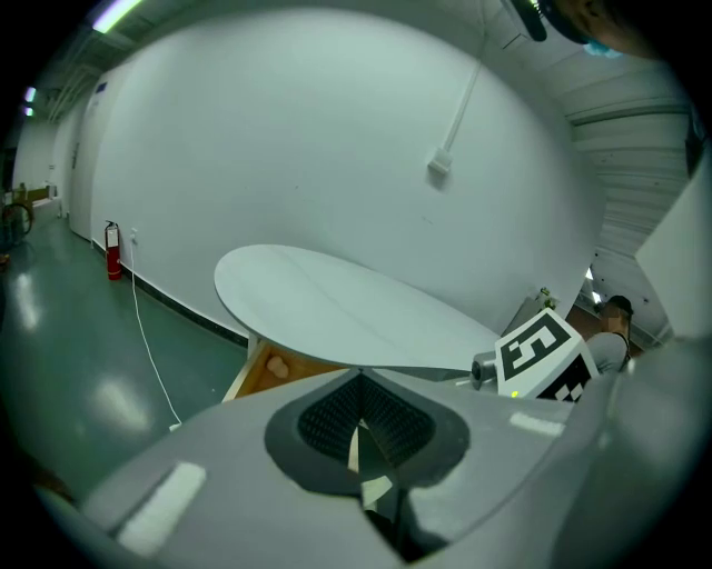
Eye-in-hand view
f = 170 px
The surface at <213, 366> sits seventy centimetres from the camera.
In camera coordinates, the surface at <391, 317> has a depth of forty centimetres.
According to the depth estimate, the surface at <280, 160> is fifty-eight centimetres from the camera.
